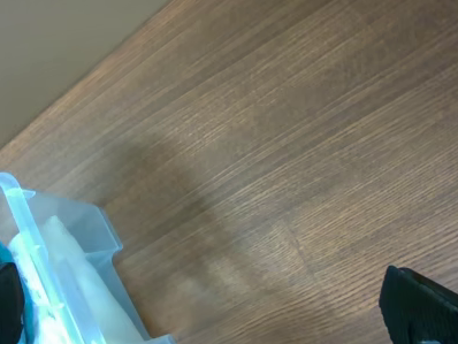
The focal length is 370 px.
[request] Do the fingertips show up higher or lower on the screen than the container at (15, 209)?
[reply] lower
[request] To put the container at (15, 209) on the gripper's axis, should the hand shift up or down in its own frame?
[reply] down
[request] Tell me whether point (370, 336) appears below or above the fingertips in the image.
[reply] below
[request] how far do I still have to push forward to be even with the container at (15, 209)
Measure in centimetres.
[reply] 18.3 cm
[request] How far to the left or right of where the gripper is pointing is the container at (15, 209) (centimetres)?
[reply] 16.2 cm to the left
